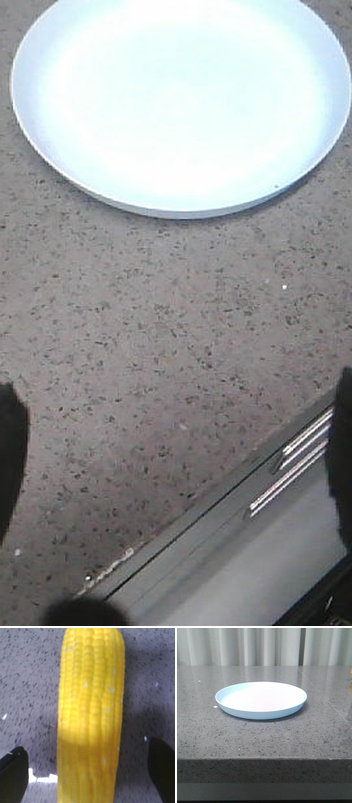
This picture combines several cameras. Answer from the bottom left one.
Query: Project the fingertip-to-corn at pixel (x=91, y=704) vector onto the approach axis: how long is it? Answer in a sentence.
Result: In the gripper's forward direction, the gap from the tips to the corn at pixel (x=91, y=704) measures 0.9 inches.
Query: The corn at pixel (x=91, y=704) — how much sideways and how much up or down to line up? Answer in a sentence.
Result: The in-plane displacement between the gripper axis and the corn at pixel (x=91, y=704) amounts to 0.0 inches right and 1.1 inches up.
